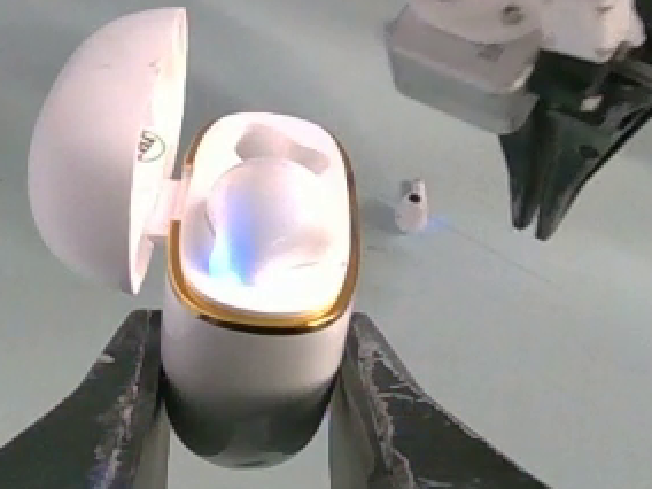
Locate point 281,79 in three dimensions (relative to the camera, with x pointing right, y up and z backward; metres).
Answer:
(-0.023, 0.082, -0.487)

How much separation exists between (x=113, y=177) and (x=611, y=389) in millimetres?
386

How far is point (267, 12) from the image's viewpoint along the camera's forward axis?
0.506 m

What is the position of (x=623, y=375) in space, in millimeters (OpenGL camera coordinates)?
(135, -60, -463)

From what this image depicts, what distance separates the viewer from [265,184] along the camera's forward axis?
114 millimetres

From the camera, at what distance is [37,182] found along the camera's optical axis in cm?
11.4

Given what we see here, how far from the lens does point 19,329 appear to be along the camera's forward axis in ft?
1.256

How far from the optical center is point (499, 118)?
281 millimetres

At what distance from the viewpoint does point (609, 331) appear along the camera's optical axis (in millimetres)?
473

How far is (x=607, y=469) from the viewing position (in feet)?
1.429

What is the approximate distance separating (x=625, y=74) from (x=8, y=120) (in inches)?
10.26

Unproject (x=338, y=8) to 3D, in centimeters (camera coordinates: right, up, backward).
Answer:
(0.6, 12.6, -52.5)

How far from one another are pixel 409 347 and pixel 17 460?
35.2 centimetres

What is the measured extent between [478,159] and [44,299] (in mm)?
228

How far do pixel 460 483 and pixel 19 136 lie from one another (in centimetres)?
37.5

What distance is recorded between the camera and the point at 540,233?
0.422 m

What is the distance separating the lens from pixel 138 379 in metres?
0.113
